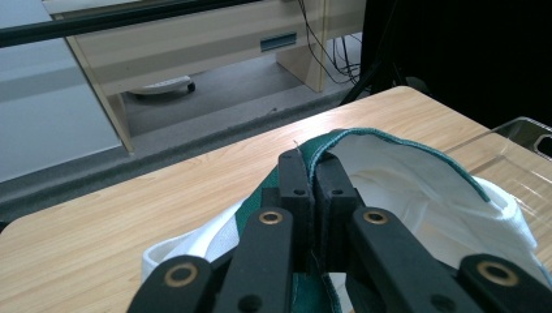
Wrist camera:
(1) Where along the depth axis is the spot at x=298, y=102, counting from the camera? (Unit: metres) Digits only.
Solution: 1.75
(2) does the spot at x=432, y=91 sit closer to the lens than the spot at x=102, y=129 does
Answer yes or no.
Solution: No
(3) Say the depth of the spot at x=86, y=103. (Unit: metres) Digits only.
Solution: 1.23
